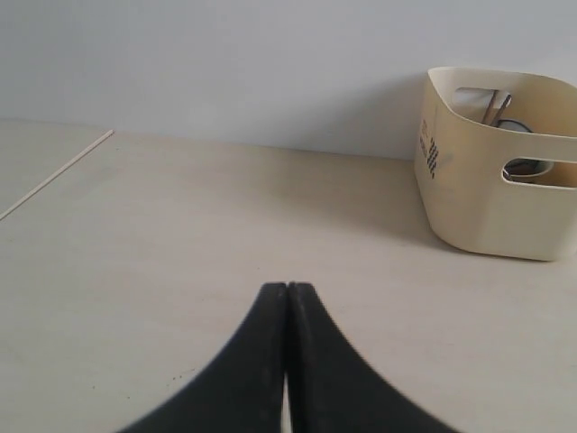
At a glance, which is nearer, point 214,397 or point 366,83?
point 214,397

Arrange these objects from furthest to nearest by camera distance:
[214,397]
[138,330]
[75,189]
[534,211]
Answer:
[75,189]
[534,211]
[138,330]
[214,397]

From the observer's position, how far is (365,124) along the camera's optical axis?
25.55 inches

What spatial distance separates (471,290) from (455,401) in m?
0.130

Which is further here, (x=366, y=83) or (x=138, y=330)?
(x=366, y=83)

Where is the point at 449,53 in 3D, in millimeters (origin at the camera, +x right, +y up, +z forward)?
(210, 184, 578)

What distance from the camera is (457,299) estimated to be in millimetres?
407

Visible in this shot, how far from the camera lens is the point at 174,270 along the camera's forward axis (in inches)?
16.90

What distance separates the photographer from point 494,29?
0.555m

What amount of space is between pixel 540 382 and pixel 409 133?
0.389 meters

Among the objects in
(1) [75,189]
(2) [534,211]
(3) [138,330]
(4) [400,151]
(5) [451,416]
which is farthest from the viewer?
(4) [400,151]

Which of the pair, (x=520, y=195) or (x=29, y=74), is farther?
(x=29, y=74)

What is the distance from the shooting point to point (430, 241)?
49.0 centimetres

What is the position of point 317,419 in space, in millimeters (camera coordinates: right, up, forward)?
(4, -30, 61)

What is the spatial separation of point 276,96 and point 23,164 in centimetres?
35.5

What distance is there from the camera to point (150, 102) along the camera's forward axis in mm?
679

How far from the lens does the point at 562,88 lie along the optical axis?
549mm

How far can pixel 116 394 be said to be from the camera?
31.1 cm

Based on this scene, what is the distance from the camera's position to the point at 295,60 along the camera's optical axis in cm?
61.1

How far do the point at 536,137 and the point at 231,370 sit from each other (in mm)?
395

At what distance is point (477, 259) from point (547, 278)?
0.213 ft

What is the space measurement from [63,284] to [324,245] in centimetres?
25.3

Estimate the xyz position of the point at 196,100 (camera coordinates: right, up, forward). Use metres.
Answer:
(-0.135, 0.144, 0.666)
